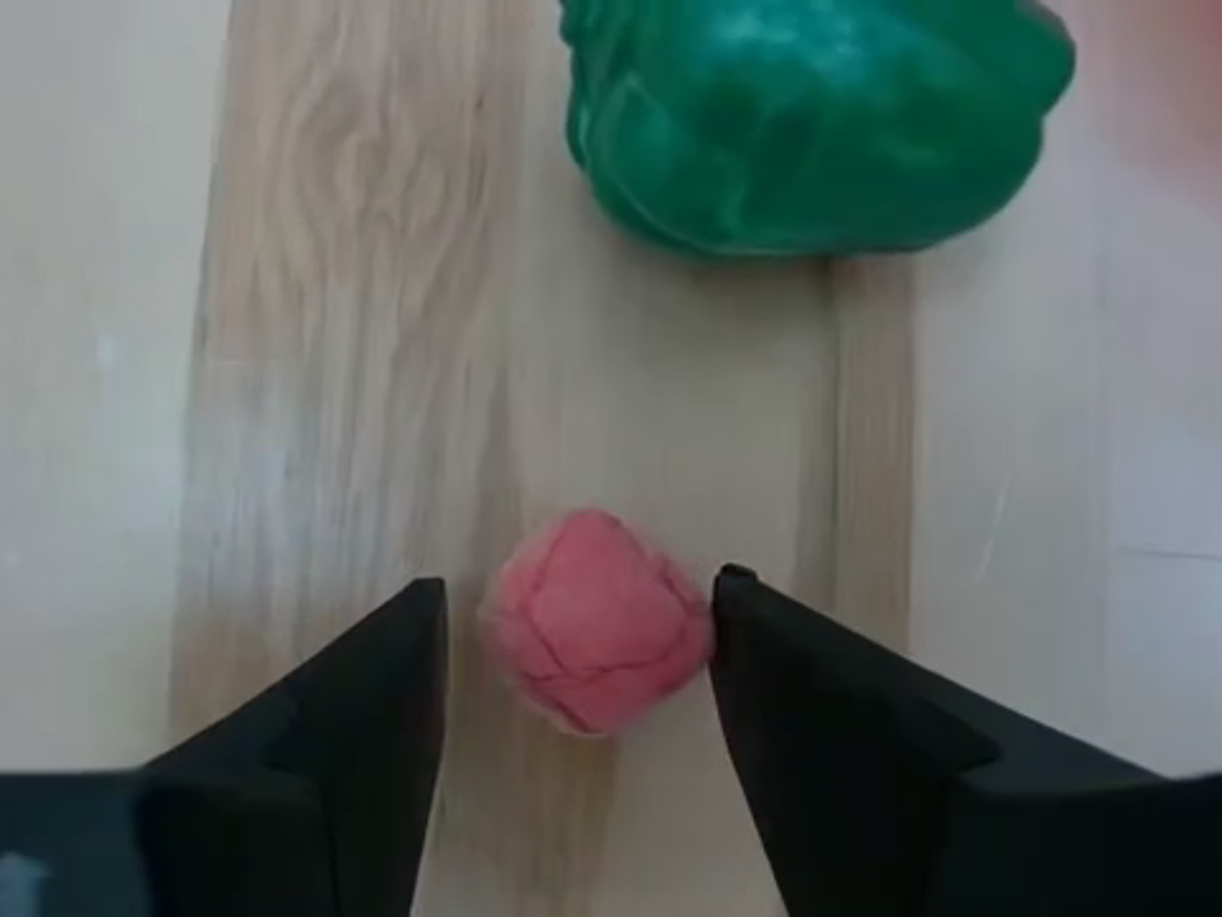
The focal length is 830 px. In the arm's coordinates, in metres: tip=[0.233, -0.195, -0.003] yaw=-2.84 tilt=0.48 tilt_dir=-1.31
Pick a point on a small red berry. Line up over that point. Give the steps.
Small red berry: at (596, 625)
Where the gripper would land: (572, 611)
Offset right in the picture ≈ 0.002 m
Offset up in the picture ≈ -0.001 m
Picture right, in the arm's axes = (cos(yaw), sin(yaw)) = (cos(-2.84), sin(-2.84)) = (-0.955, -0.297)
Picture up, in the arm's axes = (-sin(yaw), cos(yaw)) = (0.297, -0.955)
Move = offset right × picture right + offset up × picture up = 0.002 × (-0.955, -0.297) + (-0.001) × (0.297, -0.955) = (-0.002, 0.000) m
New position = tip + move = (0.233, -0.195) + (-0.002, 0.000) = (0.231, -0.195) m
Length of the move = √((-0.002)² + 0.000²) = 0.002 m
Lined up before the move (within 0.02 m)? 0.002 < 0.02, so yes
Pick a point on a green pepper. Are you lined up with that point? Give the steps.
Green pepper: at (810, 115)
Where the gripper would land: (572, 611)
Offset right in the picture ≈ 0.021 m
Offset up in the picture ≈ 0.051 m
Picture right, in the arm's axes = (cos(yaw), sin(yaw)) = (cos(-2.84), sin(-2.84)) = (-0.955, -0.297)
Picture up, in the arm's axes = (-sin(yaw), cos(yaw)) = (0.297, -0.955)
Move = offset right × picture right + offset up × picture up = 0.021 × (-0.955, -0.297) + 0.051 × (0.297, -0.955) = (-0.005, -0.055) m
New position = tip + move = (0.233, -0.195) + (-0.005, -0.055) = (0.228, -0.250) m
Length of the move = √((-0.005)² + (-0.055)²) = 0.055 m
Lined up (within 0.02 m)? 0.055 ≥ 0.02, so no
